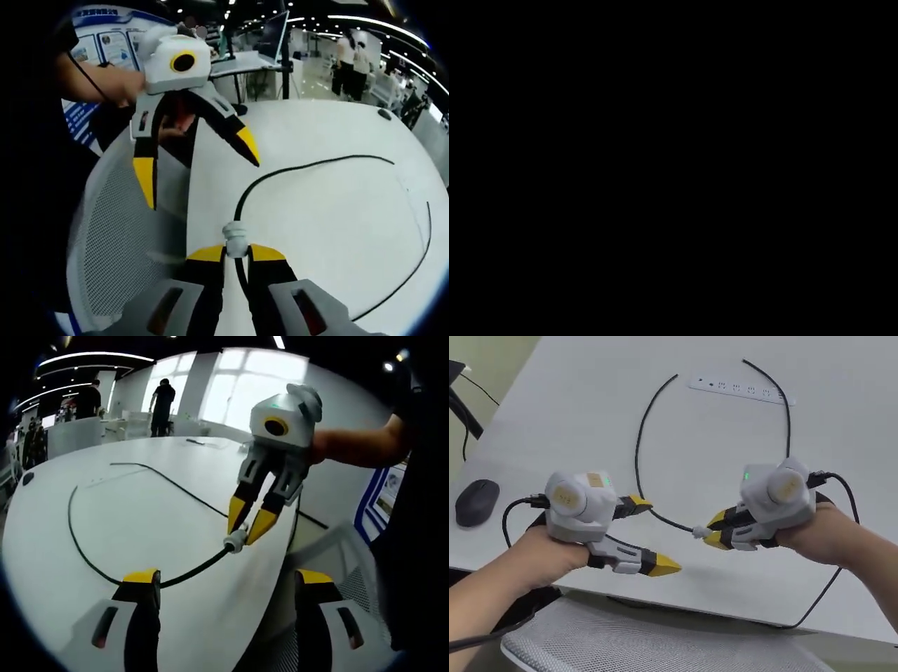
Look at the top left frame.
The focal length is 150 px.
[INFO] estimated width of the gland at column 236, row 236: 1.8 cm
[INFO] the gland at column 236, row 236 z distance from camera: 11.8 cm
